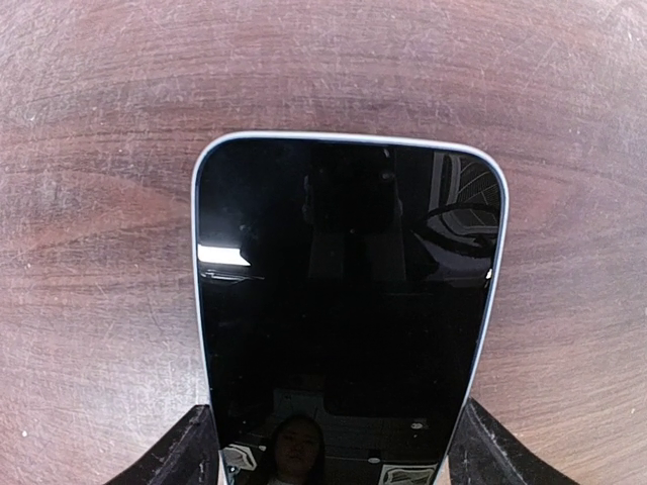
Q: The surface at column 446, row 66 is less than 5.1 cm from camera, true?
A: no
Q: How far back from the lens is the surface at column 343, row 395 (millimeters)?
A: about 105 mm
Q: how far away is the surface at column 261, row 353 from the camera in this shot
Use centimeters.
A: about 10.5 cm
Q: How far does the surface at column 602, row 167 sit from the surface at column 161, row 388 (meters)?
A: about 0.210 m
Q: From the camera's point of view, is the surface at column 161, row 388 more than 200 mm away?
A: no
